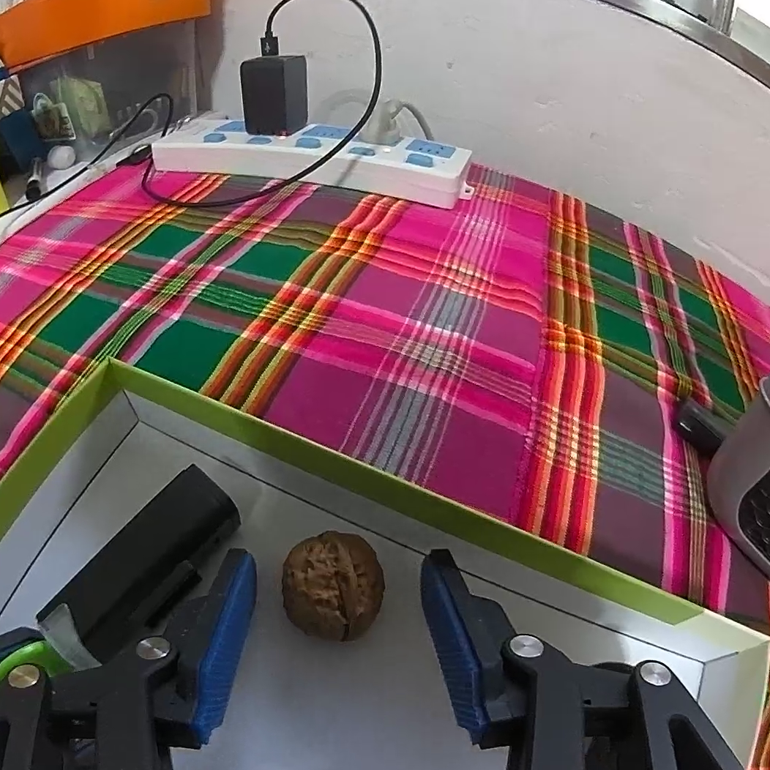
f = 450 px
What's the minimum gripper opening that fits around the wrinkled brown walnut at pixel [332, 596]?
Around 2.7 cm, I'd say.
